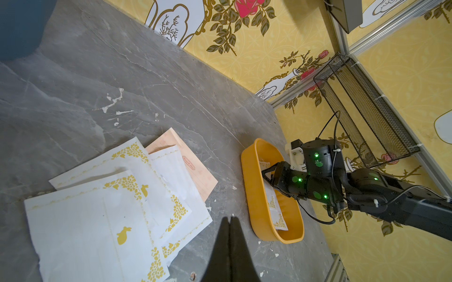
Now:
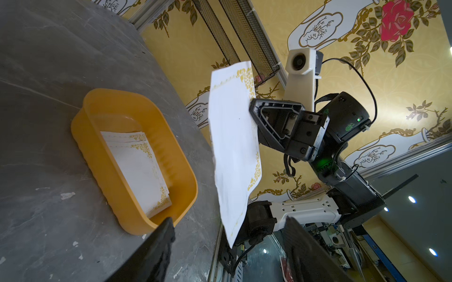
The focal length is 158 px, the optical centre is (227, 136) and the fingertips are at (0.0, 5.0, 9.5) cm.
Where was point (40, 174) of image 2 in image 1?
[228, 171]
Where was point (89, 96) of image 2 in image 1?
[256, 140]
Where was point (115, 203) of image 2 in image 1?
[253, 205]
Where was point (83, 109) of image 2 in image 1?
[252, 146]
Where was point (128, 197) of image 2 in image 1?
[265, 204]
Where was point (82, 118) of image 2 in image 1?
[249, 151]
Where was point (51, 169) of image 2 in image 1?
[231, 171]
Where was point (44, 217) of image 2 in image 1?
[227, 192]
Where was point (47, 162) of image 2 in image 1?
[231, 168]
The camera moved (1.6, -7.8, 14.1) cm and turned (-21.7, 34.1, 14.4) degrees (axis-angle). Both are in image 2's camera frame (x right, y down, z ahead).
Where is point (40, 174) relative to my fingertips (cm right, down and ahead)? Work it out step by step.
Same point in image 1: (228, 171)
Lens distortion: small
Corrected for the turn = (228, 171) rotated by (21.7, -34.1, -14.4) degrees = (125, 122)
Shift in x = 125 − 40 = 85 px
Pixels from centre = 125 − 227 = -102 px
Depth = (focal length × move right − pixels from centre × move ahead) / shift = (158 × 1.6 − (-102) × 14.1) / 85 = (252.8 − (-1438.2)) / 85 = 1691 / 85 = 19.9 cm
Right of the camera ≈ -23.7 cm
Down from the camera ≈ 4.5 cm
Offset = (right, down, depth) − fingertips = (-23.7, 4.5, 19.9) − (0.0, 5.0, 9.5) = (-23.7, -0.5, 10.4) cm
Between the fingers? no
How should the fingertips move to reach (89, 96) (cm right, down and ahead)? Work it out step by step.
Same point in image 1: (256, 140)
Lens distortion: small
Corrected for the turn = (256, 140) rotated by (21.7, -34.1, -14.4) degrees = (147, 79)
Shift in x = 147 − 89 = 58 px
Pixels from centre = 147 − 227 = -80 px
Depth = (focal length × move right − pixels from centre × move ahead) / shift = (158 × 1.6 − (-80) × 14.1) / 58 = (252.8 − (-1128)) / 58 = 1380.8 / 58 = 23.8 cm
Right of the camera ≈ -20.9 cm
Down from the camera ≈ -5.7 cm
Offset = (right, down, depth) − fingertips = (-20.9, -5.7, 23.8) − (0.0, 5.0, 9.5) = (-20.9, -10.7, 14.3) cm
Between the fingers? no
